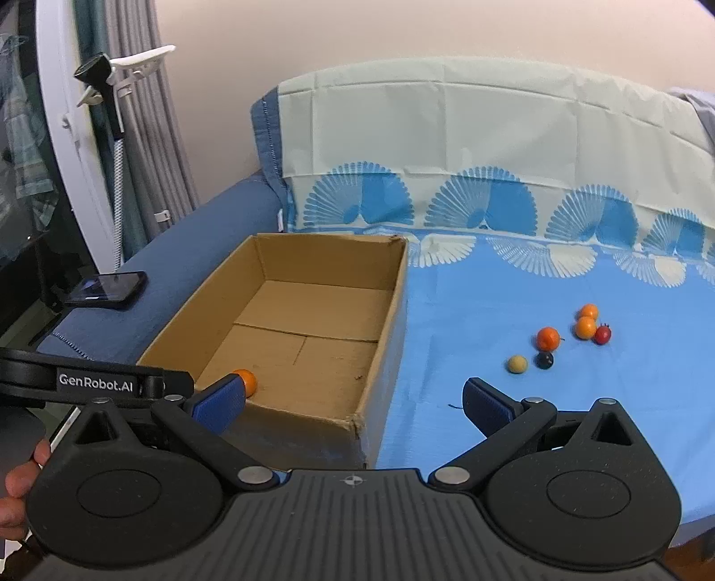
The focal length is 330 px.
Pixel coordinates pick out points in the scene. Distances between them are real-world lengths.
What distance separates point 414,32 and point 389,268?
650mm

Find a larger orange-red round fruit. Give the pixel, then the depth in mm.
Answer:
[548, 338], 436 mm

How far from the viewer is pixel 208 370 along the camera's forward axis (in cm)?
45.9

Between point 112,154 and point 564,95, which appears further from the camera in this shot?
point 112,154

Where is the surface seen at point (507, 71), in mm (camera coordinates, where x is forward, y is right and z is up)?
(553, 336, 502)

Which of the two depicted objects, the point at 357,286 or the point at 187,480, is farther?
the point at 357,286

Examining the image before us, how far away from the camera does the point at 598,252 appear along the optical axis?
62.8cm

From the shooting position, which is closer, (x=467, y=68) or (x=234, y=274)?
(x=234, y=274)

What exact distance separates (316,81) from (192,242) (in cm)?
47.5

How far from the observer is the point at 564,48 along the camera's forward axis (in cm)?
54.9

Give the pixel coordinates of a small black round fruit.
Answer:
[544, 359]

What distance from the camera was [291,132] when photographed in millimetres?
732

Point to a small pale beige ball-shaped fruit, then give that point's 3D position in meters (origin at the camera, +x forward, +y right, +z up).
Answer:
(518, 364), at (0.425, 0.229, -0.090)

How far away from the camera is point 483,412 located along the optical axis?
111 mm

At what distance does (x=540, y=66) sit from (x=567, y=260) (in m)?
0.450

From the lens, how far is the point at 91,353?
0.329 m

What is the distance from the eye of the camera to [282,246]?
0.582 meters

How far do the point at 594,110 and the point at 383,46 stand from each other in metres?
0.552

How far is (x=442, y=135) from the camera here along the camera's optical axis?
0.655m

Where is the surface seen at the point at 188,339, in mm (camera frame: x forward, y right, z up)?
(427, -233, -56)

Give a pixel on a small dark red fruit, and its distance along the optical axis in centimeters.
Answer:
(602, 334), 43.1 centimeters
